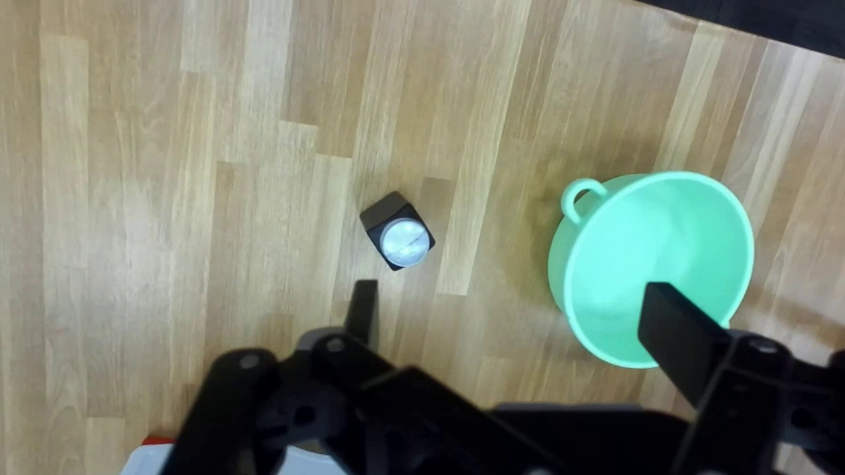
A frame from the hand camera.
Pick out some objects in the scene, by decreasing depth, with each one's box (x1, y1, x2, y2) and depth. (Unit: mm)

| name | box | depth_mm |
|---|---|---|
| mint green bowl | [548, 171, 754, 368] | 410 |
| black cube with silver disc | [360, 191, 435, 270] | 304 |

